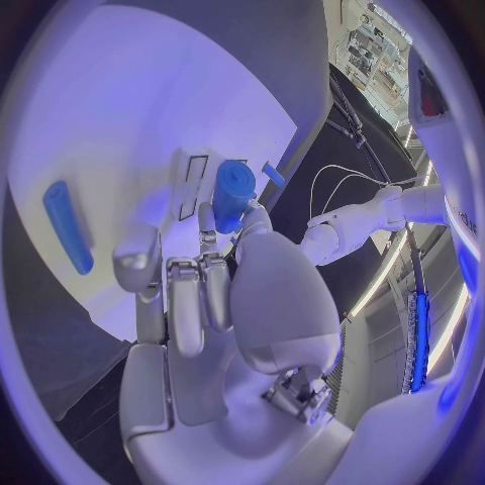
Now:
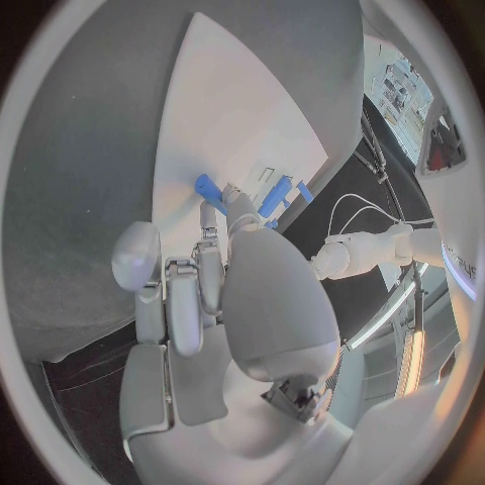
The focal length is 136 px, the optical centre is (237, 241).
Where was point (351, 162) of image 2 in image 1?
[324, 131]
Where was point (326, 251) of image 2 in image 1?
[311, 237]
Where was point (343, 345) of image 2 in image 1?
[343, 319]
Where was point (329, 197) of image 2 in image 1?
[306, 174]
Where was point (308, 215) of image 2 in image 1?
[287, 198]
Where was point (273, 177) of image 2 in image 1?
[212, 172]
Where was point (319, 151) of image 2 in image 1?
[284, 121]
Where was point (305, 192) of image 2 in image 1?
[274, 177]
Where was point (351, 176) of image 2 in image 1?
[326, 147]
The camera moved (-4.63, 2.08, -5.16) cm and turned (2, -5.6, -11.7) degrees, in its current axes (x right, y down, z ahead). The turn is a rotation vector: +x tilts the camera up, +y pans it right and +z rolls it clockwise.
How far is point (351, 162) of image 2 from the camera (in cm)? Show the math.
Same point in image 1: (324, 131)
Lens distortion: too large to triangulate
Estimated depth ≈ 52.2 cm
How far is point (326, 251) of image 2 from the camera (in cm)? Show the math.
Same point in image 1: (311, 237)
Lens distortion: too large to triangulate
Estimated depth ≈ 34.3 cm
